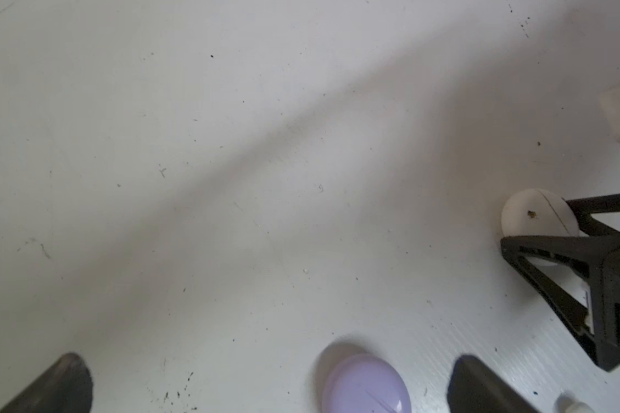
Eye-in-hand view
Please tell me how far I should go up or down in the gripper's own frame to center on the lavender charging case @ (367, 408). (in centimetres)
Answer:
11.1 cm down.
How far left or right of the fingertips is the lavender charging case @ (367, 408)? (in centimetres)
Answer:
5.2 cm to the right.
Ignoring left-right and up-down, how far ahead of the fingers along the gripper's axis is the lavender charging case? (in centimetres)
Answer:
Around 6.0 cm.
